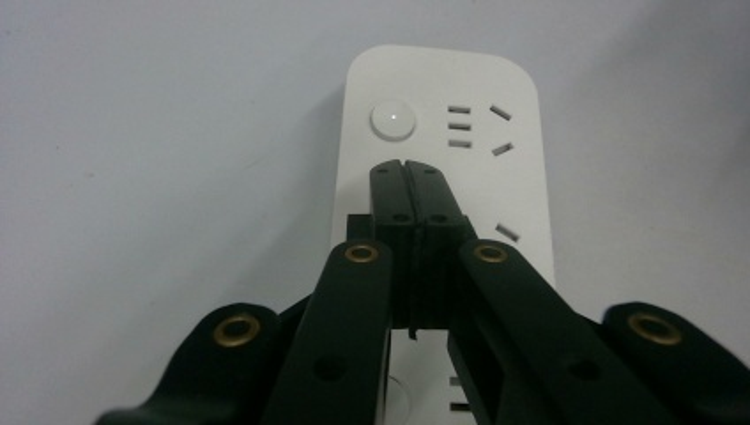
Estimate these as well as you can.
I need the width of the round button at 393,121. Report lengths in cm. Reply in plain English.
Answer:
The breadth of the round button at 393,121 is about 1.5 centimetres.
